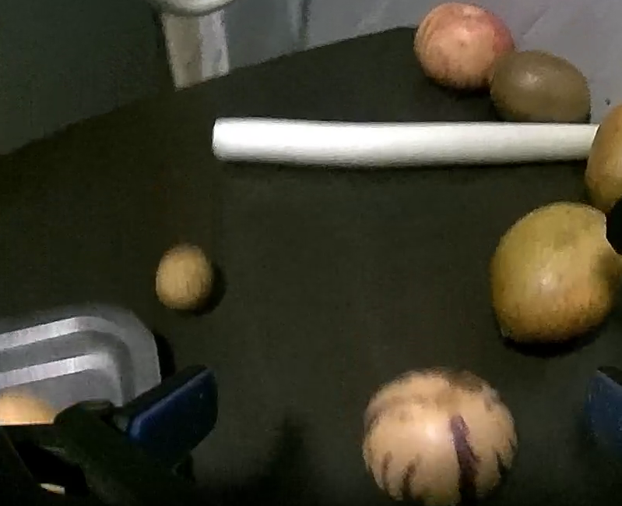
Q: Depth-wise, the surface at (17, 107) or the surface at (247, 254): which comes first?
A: surface at (247, 254)
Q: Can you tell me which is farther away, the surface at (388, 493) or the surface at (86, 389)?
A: surface at (86, 389)
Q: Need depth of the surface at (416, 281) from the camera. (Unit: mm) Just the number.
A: 262
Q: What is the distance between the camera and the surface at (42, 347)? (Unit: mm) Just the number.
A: 238
